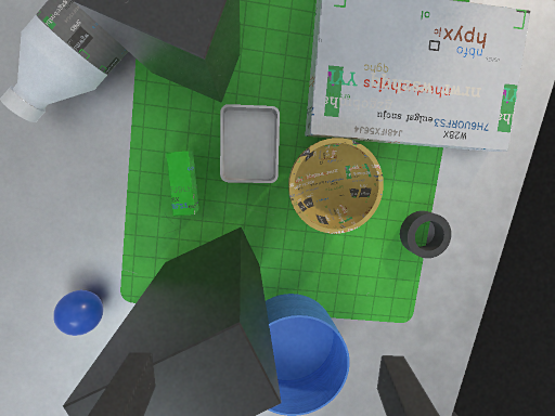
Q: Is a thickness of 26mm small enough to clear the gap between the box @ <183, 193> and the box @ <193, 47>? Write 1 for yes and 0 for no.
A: 1
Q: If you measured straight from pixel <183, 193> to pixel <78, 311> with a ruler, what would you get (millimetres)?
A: 147
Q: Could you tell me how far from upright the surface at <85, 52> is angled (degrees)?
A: 50
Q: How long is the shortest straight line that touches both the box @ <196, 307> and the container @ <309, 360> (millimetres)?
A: 38
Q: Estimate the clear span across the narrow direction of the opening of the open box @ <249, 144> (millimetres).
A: 50
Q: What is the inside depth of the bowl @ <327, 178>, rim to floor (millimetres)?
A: 43
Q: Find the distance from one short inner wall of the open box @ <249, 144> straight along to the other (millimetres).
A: 67
